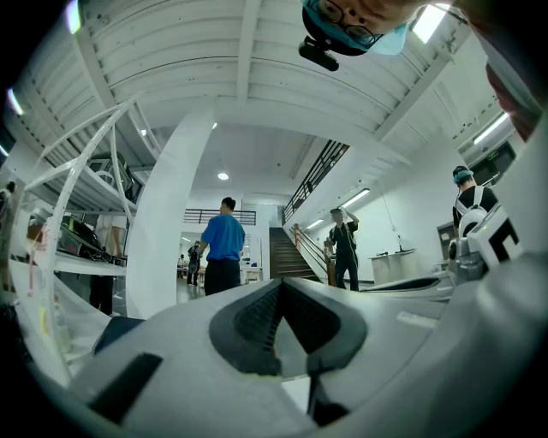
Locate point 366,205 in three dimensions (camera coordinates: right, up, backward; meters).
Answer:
(2.410, 0.317, -3.083)

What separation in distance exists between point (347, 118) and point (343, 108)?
0.174m

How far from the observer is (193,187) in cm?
605.7

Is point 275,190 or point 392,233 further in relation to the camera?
point 275,190

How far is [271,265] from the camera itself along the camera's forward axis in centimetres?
236.7

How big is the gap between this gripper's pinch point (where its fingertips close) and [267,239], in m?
2.529

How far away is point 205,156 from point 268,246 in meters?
4.945

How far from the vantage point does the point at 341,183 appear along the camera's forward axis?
9.122ft

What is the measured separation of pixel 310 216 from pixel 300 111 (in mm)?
3598

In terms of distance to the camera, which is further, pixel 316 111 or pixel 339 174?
pixel 339 174

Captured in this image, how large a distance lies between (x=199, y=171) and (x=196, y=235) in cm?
312.7

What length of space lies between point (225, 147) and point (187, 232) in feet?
13.391

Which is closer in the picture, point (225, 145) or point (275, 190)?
point (225, 145)

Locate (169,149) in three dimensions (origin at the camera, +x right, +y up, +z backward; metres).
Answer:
(-0.788, 0.506, -0.730)

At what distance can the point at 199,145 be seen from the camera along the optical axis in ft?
3.199

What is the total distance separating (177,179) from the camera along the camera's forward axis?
723 millimetres

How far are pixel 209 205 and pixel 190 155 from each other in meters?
5.540

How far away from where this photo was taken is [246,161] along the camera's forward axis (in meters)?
5.460

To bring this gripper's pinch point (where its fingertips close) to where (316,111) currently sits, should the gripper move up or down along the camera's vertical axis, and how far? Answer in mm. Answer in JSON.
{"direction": "up", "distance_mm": 1403}

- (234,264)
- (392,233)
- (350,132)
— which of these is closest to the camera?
(234,264)

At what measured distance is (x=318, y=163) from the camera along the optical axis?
358.8cm

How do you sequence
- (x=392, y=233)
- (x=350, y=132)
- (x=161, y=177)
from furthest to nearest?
(x=392, y=233) > (x=350, y=132) > (x=161, y=177)

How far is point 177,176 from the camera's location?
71.8 centimetres

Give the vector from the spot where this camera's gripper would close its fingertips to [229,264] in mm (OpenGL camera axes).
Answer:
(-479, -425, -1109)

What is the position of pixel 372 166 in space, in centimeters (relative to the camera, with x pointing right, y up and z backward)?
(199.8, 107.4, -225.1)

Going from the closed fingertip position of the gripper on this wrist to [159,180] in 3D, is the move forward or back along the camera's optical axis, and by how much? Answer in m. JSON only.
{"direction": "forward", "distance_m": 0.531}

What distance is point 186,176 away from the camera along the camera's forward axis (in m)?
0.827
